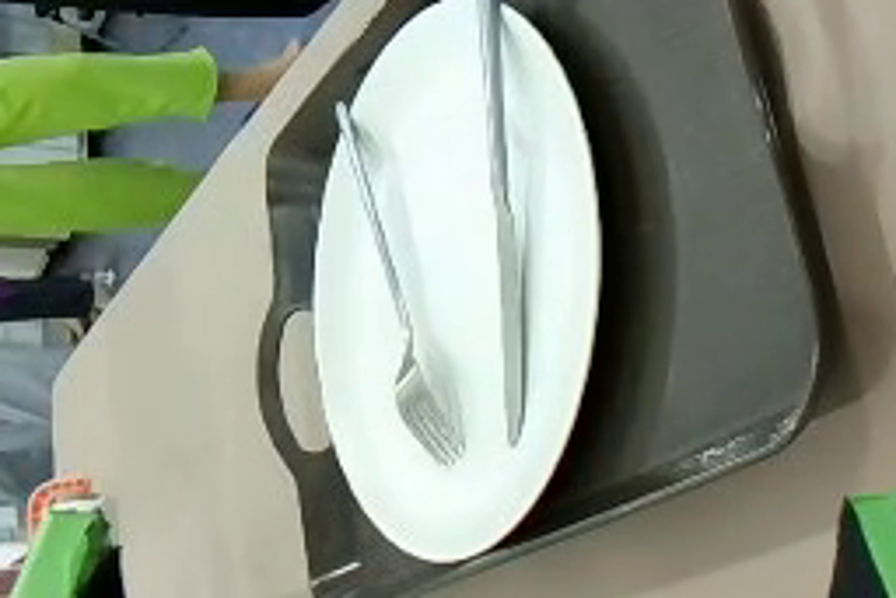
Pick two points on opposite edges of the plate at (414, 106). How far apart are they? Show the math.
Real span ~ 24.9 cm
Opposite edges: (437, 561), (475, 21)
Apparent span = sqrt((475 - 437)**2 + (561 - 21)**2) = 541 px
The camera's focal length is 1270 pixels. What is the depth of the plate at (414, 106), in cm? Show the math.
Distance from the camera = focal length * real span / apparent span = 1270 * 24.9 / 541 = 58.5 cm
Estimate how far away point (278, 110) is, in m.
0.827
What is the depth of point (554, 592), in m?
0.523
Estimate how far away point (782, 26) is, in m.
0.439
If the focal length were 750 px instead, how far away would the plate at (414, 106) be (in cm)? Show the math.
Distance from the camera = focal length * real span / apparent span = 750 * 24.9 / 541 = 34.5 cm
